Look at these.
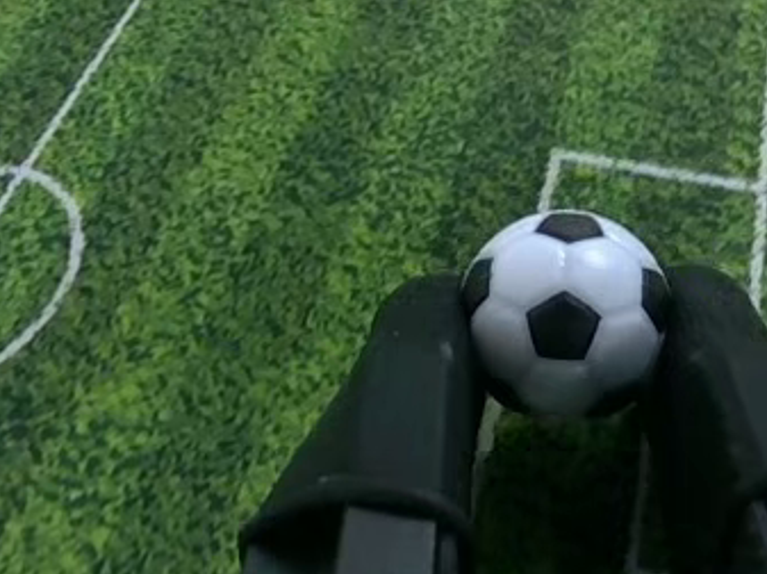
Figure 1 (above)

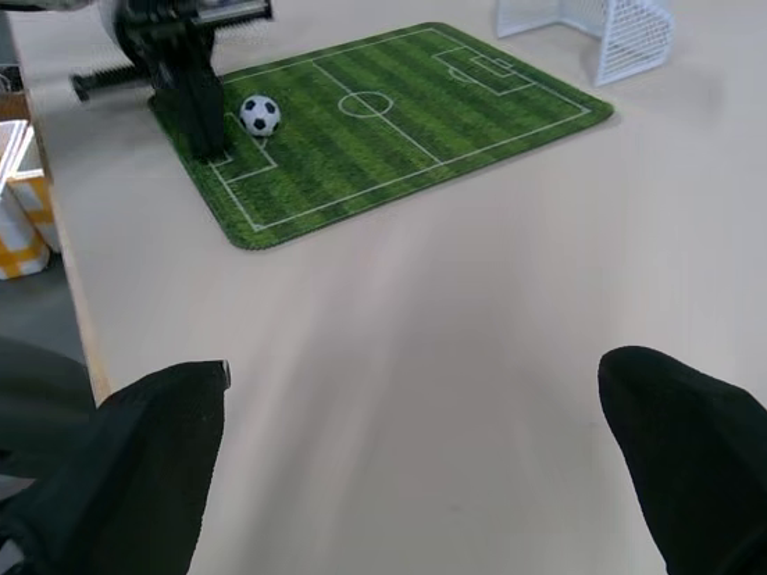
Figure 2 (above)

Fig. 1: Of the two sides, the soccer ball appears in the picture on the right.
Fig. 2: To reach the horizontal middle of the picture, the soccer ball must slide right.
